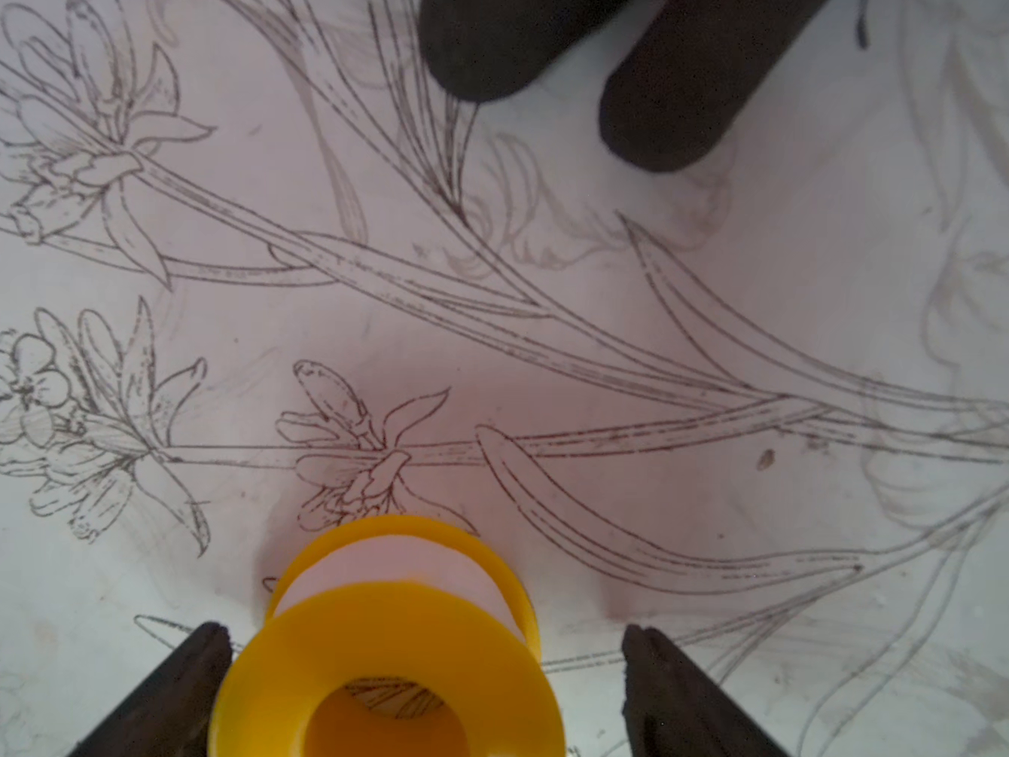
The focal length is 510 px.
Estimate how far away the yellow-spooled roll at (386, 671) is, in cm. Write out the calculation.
Actual size ≈ 4.8 cm
Edge pixels: (229, 671), (541, 671)
Apparent size = 541 − 229 = 312 px
Depth = focal length × actual size / apparent size = 510 × 4.8 / 312 = 7.8 cm
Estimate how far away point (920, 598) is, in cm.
10.3
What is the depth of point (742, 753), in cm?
6.4
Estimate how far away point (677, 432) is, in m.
0.100
